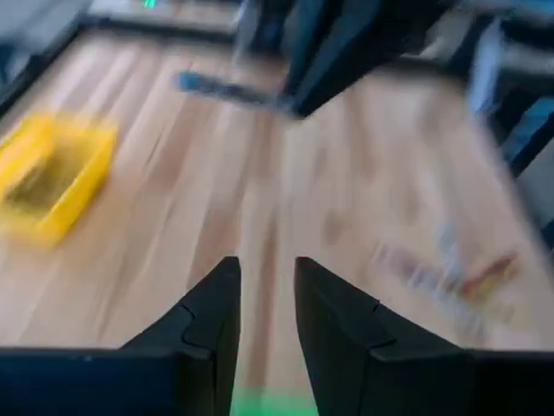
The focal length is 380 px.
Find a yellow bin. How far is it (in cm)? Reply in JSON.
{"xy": [28, 188], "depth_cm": 43.0}
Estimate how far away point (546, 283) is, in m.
0.41
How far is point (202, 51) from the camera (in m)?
0.71
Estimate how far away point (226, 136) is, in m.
0.55
